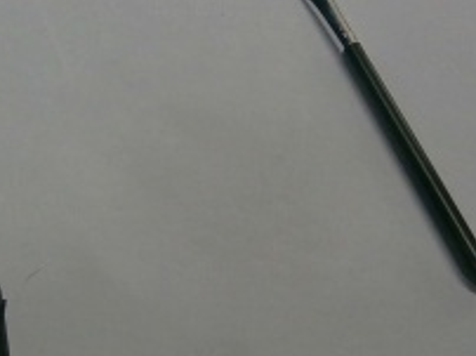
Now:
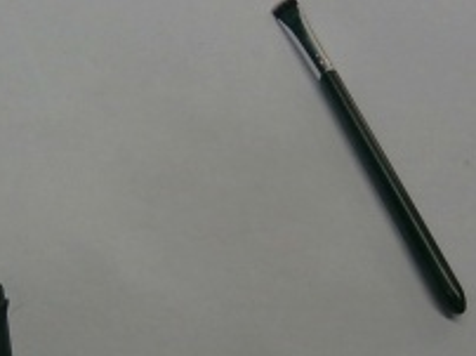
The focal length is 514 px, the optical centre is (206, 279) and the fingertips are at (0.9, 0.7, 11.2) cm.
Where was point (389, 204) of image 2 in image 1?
[416, 180]
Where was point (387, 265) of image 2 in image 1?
[412, 239]
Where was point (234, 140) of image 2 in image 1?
[254, 112]
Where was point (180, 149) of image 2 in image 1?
[198, 122]
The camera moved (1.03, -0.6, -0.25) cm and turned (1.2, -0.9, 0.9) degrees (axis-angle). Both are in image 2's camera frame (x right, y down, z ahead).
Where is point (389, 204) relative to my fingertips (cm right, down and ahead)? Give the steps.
In image 1: (416, 180)
Lens distortion: small
Corrected for the turn = (416, 180) rotated by (-1.2, 0.9, -0.9) degrees = (423, 187)
Disparity in x = 423 - 389 = 34 px
Pixels from centre = 423 - 206 = 217 px
Depth = (focal length * move right - pixels from centre * move ahead) / disparity = (514 * 1.03 - 217 * (-0.25)) / 34 = (529.42 - (-54.25)) / 34 = 583.67 / 34 = 17.2 cm
Right of the camera = (x - centre x) * depth / focal length = (389 - 206) * 17.2 / 514 = 6.1 cm
Down from the camera = (y - centre y) * depth / focal length = (204 - 279) * 17.2 / 514 = -2.5 cm
From the fingertips = (right, down, depth) - fingertips = (6.1, -2.5, 17.2) - (0.9, 0.7, 11.2) = (5.2, -3.2, 6.0) cm
Between the fingers? no
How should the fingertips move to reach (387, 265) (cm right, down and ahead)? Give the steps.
In image 1: (412, 239)
Lens distortion: small
Corrected for the turn = (412, 239) rotated by (-1.2, 0.9, -0.9) degrees = (421, 246)
Disparity in x = 421 - 387 = 34 px
Pixels from centre = 421 - 206 = 215 px
Depth = (focal length * move right - pixels from centre * move ahead) / disparity = (514 * 1.03 - 215 * (-0.25)) / 34 = (529.42 - (-53.75)) / 34 = 583.17 / 34 = 17.2 cm
Right of the camera = (x - centre x) * depth / focal length = (387 - 206) * 17.2 / 514 = 6.1 cm
Down from the camera = (y - centre y) * depth / focal length = (265 - 279) * 17.2 / 514 = -0.5 cm
From the fingertips = (right, down, depth) - fingertips = (6.1, -0.5, 17.2) - (0.9, 0.7, 11.2) = (5.2, -1.2, 6.0) cm
Between the fingers? no
